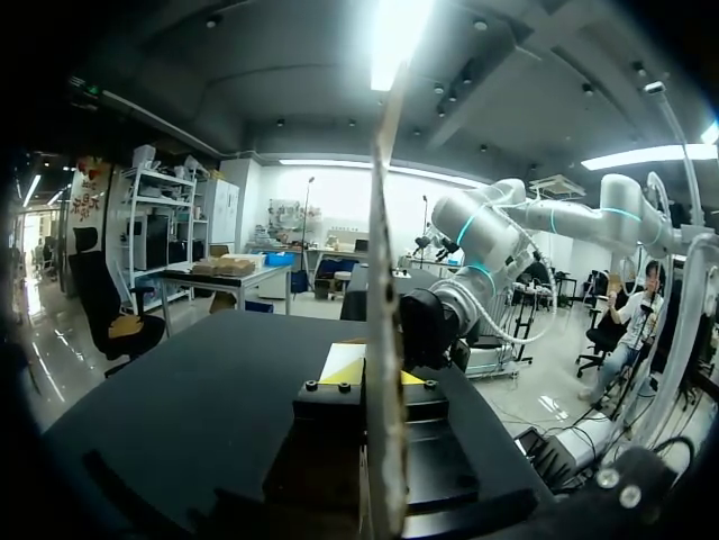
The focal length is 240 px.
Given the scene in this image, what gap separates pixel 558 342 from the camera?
7.691 ft

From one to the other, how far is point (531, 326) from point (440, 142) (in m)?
3.41

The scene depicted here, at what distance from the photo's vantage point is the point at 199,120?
7.193 feet

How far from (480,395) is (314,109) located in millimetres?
4443

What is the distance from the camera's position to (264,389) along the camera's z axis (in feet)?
1.12

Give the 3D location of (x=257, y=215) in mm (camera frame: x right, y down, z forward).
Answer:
(-2308, -1292, 4353)

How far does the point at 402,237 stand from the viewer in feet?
15.27

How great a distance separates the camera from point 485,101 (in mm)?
1994

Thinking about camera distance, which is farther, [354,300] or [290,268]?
[290,268]

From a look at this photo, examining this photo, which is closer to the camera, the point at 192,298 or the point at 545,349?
the point at 545,349

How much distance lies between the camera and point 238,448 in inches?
8.11

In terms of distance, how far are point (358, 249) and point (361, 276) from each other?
110.91 inches

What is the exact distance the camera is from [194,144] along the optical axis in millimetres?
2611

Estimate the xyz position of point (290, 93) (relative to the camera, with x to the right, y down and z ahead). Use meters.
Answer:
(-1.248, -2.883, 2.708)

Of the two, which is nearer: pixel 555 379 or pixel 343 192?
pixel 555 379

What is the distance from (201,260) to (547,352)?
3.45 metres

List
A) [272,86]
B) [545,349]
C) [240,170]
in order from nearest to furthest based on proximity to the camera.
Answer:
[545,349]
[272,86]
[240,170]

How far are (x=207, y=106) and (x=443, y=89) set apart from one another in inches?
137.51

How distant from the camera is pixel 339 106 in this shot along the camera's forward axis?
3.16 metres

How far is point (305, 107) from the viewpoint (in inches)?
124.50

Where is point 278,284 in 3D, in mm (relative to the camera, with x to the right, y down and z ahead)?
(-1415, 88, 3445)

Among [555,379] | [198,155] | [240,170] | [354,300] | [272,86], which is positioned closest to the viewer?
[354,300]

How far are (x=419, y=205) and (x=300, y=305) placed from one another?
3.08 metres
